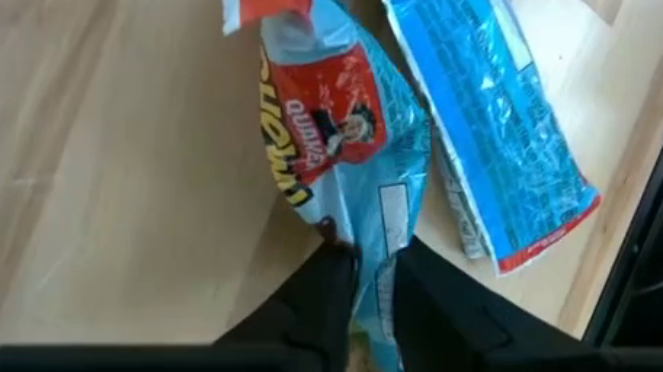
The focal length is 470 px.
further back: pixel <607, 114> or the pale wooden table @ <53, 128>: pixel <607, 114>
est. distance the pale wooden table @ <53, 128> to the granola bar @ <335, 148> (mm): 53
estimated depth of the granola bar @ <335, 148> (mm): 92
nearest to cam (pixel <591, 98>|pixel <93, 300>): pixel <93, 300>
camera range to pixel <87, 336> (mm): 100
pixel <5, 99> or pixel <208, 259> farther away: pixel <208, 259>
